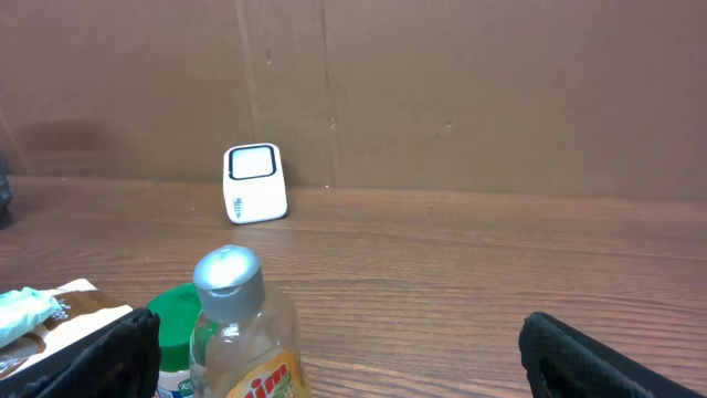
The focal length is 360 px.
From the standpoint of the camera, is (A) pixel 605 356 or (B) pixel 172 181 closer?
(A) pixel 605 356

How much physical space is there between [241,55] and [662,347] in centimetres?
65.1

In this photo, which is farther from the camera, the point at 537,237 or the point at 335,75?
the point at 335,75

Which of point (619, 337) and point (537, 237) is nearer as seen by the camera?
point (619, 337)

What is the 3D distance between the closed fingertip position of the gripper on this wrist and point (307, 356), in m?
0.248

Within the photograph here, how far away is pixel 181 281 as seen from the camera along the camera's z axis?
0.423m

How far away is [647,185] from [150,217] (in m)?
0.785

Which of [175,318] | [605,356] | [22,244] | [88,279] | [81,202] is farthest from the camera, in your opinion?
[81,202]

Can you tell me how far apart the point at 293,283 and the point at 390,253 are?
0.420ft

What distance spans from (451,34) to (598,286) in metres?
0.378

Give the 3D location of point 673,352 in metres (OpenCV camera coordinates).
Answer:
(0.273, 0.130, 0.300)

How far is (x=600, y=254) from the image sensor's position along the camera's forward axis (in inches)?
16.84

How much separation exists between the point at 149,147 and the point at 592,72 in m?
0.783

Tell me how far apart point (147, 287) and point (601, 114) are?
25.65 inches

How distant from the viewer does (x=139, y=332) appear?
8.6 cm

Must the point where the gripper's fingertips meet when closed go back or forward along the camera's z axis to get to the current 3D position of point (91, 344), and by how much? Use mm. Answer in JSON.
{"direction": "back", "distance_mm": 23}

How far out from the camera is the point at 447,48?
1.722 ft

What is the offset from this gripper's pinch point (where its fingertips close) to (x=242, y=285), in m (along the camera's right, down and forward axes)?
(-0.049, 0.006, 0.069)

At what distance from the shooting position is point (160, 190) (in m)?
0.688

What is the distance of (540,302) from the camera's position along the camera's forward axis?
1.185ft

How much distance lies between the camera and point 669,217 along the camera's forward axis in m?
0.499

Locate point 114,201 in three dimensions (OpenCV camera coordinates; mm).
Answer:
(-431, 8, 649)

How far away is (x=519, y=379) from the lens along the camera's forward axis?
0.931 ft

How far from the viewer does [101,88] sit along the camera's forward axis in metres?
0.690

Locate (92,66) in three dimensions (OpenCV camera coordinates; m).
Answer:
(-0.491, -0.248, 0.674)

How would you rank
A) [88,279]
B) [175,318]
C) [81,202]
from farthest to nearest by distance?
[81,202] → [88,279] → [175,318]

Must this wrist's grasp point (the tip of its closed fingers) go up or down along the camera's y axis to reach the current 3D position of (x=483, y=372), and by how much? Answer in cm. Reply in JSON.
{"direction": "down", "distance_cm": 10.8}
